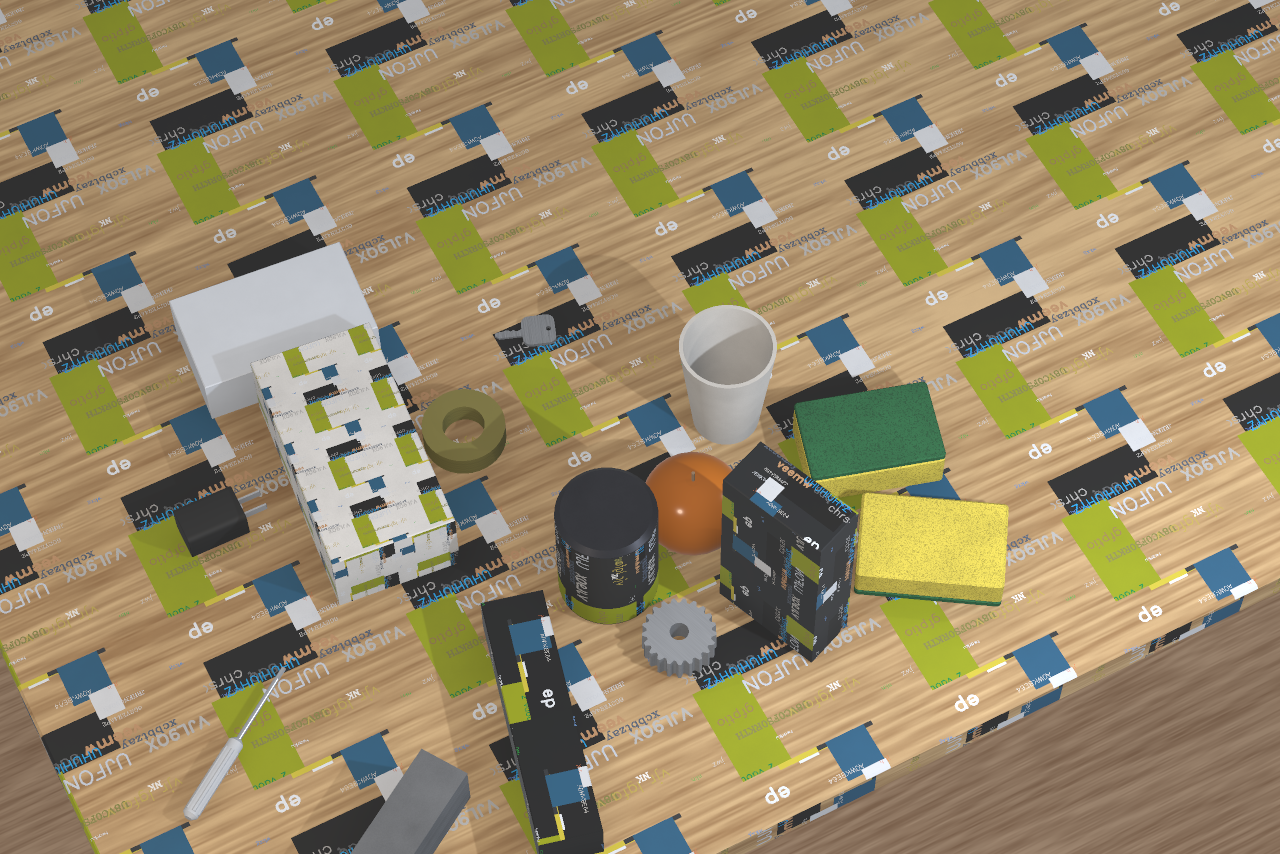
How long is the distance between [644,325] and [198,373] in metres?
0.345

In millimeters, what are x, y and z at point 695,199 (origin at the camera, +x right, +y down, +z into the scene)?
(44, -180, 2531)

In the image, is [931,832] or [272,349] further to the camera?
[931,832]

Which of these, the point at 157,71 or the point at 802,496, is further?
the point at 157,71

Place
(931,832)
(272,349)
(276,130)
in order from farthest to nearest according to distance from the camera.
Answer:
(931,832) > (276,130) > (272,349)

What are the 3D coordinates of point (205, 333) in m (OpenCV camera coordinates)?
(-0.329, -0.071, 2.416)

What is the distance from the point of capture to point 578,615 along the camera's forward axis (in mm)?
2338

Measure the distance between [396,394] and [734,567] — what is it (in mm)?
286

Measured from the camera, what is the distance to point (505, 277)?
249.5cm

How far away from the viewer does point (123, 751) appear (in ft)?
7.515

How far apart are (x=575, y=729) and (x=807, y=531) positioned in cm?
22.6

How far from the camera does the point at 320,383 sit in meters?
2.370

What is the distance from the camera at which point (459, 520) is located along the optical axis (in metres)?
2.385

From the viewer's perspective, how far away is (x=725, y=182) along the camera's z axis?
8.329 feet

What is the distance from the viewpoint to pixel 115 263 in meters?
2.504

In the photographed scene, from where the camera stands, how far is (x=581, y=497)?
2268 mm

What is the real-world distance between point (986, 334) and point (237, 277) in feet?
1.895
